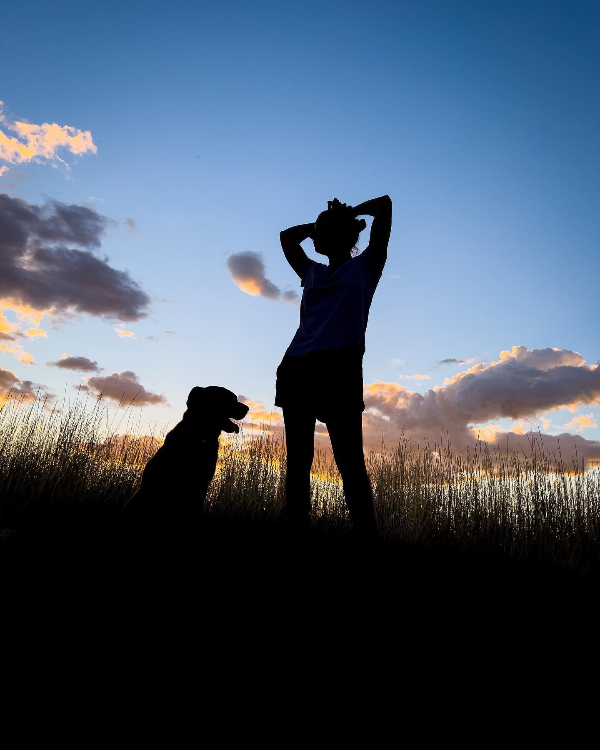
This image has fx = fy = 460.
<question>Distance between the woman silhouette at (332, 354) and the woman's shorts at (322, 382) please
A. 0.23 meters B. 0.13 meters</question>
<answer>B</answer>
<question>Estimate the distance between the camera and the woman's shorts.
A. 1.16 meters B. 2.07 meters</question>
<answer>B</answer>
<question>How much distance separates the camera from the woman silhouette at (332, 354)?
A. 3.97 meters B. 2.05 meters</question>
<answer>B</answer>
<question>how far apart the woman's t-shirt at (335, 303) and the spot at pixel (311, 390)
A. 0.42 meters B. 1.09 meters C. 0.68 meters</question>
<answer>A</answer>
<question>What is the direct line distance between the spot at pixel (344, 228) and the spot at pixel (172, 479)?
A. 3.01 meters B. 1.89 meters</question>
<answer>B</answer>
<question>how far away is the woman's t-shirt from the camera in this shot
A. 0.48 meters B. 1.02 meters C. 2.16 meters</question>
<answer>C</answer>
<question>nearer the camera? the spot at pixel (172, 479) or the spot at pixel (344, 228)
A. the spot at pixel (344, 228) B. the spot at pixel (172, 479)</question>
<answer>A</answer>
